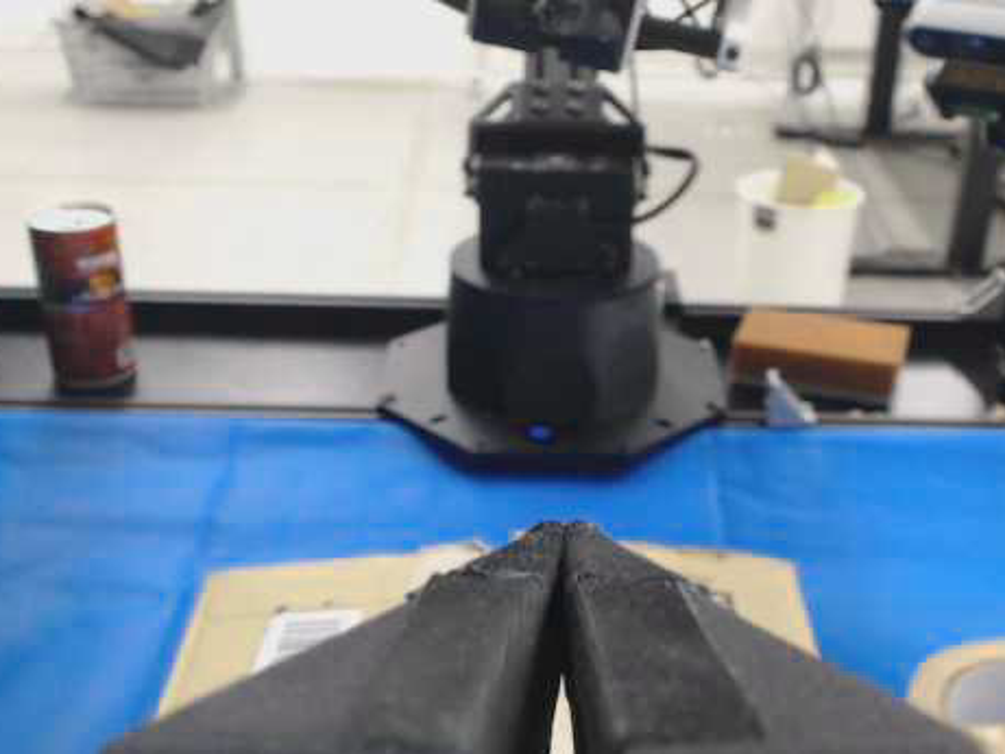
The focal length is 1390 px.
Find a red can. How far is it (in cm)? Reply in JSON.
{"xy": [81, 293], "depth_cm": 81.4}
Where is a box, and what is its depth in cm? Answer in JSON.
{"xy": [317, 602], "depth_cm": 45.9}
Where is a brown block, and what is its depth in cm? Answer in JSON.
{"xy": [818, 351], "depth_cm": 81.3}
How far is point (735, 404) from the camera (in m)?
0.79
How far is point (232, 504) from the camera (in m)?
0.71
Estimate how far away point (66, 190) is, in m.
3.15
